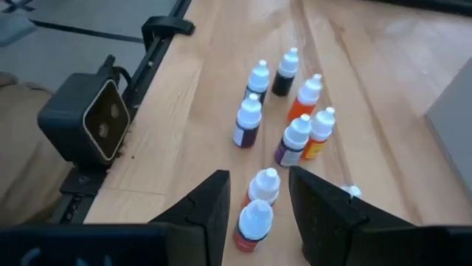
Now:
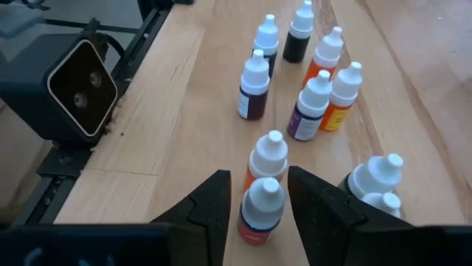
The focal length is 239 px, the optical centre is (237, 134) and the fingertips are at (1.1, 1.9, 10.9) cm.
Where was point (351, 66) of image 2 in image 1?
[326, 111]
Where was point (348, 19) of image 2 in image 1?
[328, 59]
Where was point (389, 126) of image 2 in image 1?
[357, 155]
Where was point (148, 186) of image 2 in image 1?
[157, 204]
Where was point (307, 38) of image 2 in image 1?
[292, 77]
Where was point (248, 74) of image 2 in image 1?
[243, 112]
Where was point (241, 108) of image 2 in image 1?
[236, 137]
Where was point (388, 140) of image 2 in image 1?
[355, 167]
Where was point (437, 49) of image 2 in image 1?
[399, 87]
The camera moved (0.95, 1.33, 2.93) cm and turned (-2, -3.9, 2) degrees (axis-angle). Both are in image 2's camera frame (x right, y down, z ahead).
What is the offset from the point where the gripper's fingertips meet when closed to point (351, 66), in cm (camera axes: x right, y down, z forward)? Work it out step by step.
Same point in image 1: (326, 111)
Lens distortion: small
Without the rotation = (326, 111) rotated by (2, 3.9, -2) degrees = (344, 98)
Disparity in y = 98 - 66 = 32 px
Pixels from centre = 98 - 134 = -36 px
Depth = (focal length * move down - pixels from centre * move ahead) / disparity = (239 * 1.33 - (-36) * 2.93) / 32 = (317.87 - (-105.48)) / 32 = 423.35 / 32 = 13.2 cm
Right of the camera = (x - centre x) * depth / focal length = (351 - 237) * 13.2 / 239 = 6.3 cm
Down from the camera = (y - centre y) * depth / focal length = (66 - 134) * 13.2 / 239 = -3.8 cm
Offset = (right, down, depth) - fingertips = (6.3, -3.8, 13.2) - (1.1, 1.9, 10.9) = (5.2, -5.7, 2.3) cm
Would closing now pinch that exact spot? no
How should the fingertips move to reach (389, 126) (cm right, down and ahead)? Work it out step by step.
Same point in image 1: (357, 155)
Lens distortion: small
Without the rotation = (357, 155) rotated by (2, 3.9, -2) degrees = (378, 143)
Disparity in y = 143 - 126 = 17 px
Pixels from centre = 143 - 134 = 9 px
Depth = (focal length * move down - pixels from centre * move ahead) / disparity = (239 * 1.33 - 9 * 2.93) / 17 = (317.87 - 26.37) / 17 = 291.5 / 17 = 17.1 cm
Right of the camera ≈ 11.0 cm
Down from the camera ≈ -0.5 cm
Offset = (right, down, depth) - fingertips = (11.0, -0.5, 17.1) - (1.1, 1.9, 10.9) = (9.9, -2.4, 6.2) cm
Would closing now pinch that exact spot? no
